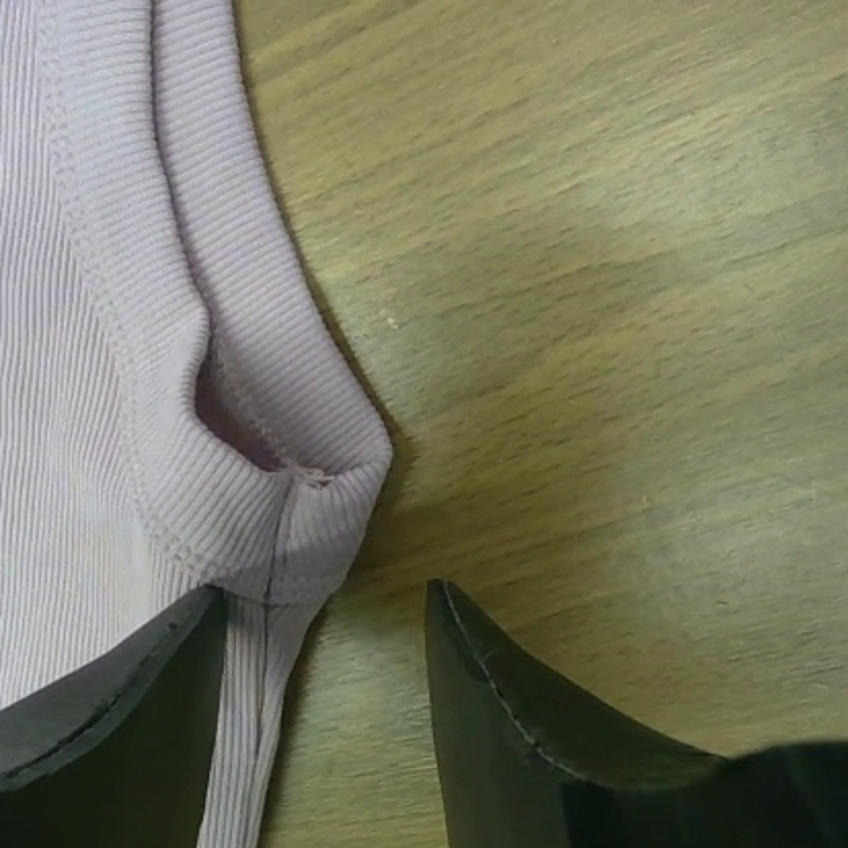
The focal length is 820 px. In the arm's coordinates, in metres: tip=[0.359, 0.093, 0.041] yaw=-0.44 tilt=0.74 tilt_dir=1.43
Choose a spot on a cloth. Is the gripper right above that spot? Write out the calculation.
Cloth: pixel (25, 389)
Spot straight below the gripper: (335, 591)
Gap right in the image ≈ -0.066 m
Gap up in the image ≈ 0.039 m
Image right, in the arm's axes = (cos(yaw), sin(yaw)) = (cos(-0.44), sin(-0.44)) = (0.905, -0.426)
Image up, in the arm's axes = (-sin(yaw), cos(yaw)) = (0.426, 0.905)
Move = gap right × image right + gap up × image up = -0.066 × (0.905, -0.426) + 0.039 × (0.426, 0.905) = (-0.043, 0.063) m
Target = tip + move = (0.359, 0.093) + (-0.043, 0.063) = (0.316, 0.156) m
Distance to move = √((-0.043)² + 0.063²) = 0.076 m
Lined up (within 0.02 m)? 0.076 ≥ 0.02, so no
